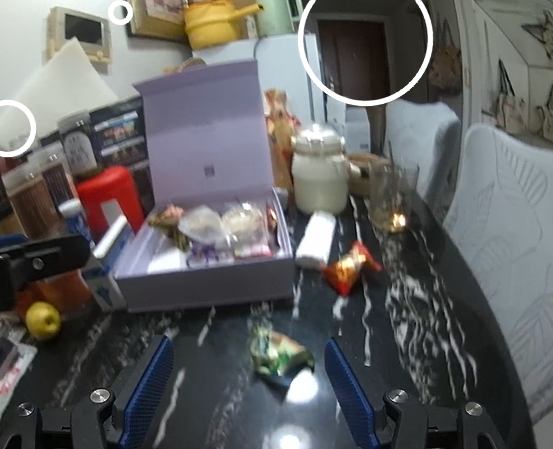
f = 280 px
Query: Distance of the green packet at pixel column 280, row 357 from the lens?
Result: About 228 millimetres.
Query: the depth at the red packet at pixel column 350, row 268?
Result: About 326 millimetres.
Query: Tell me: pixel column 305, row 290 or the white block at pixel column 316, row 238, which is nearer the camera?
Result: Pixel column 305, row 290.
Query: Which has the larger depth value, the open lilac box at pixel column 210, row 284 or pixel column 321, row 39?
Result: Pixel column 321, row 39.
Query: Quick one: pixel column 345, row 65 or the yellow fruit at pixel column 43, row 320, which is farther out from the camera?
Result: Pixel column 345, row 65.
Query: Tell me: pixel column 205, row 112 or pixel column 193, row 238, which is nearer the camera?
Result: Pixel column 193, row 238.
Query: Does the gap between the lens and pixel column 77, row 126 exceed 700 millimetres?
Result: No.
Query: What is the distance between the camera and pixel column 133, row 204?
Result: About 421 millimetres.
